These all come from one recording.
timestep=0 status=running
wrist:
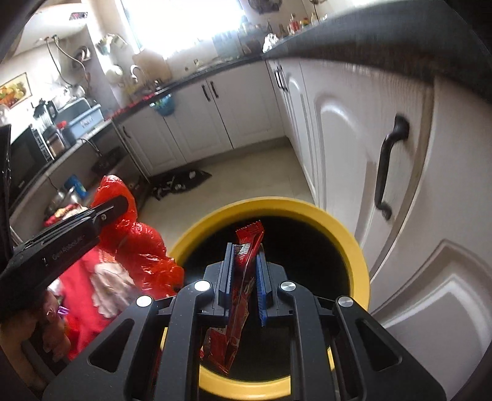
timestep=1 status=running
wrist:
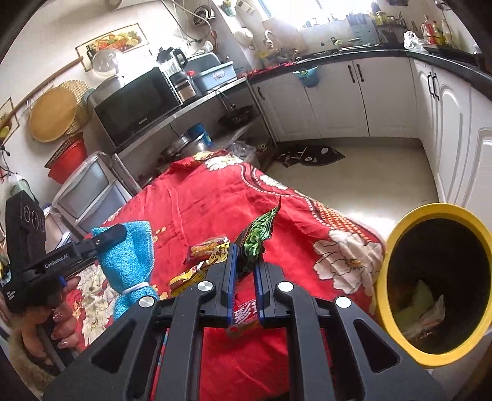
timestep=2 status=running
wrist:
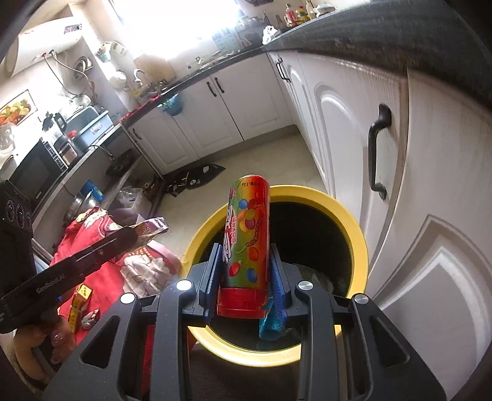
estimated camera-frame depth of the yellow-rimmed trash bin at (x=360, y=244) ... 191 mm
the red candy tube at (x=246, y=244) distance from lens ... 103 mm
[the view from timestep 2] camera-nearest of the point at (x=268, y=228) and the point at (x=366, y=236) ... the point at (x=268, y=228)
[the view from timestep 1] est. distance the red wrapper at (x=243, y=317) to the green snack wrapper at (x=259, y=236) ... 120 mm
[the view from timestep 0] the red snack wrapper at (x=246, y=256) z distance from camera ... 107 mm
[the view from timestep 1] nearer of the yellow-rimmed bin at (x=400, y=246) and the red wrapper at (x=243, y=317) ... the red wrapper
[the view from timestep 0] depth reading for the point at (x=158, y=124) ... 1255 mm
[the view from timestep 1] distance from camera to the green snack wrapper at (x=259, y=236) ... 108 mm
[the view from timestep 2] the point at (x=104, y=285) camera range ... 246 mm
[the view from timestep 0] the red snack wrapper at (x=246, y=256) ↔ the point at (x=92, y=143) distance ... 1912 mm
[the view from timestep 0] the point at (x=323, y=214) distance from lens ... 233 mm
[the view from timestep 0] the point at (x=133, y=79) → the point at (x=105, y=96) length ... 409 mm
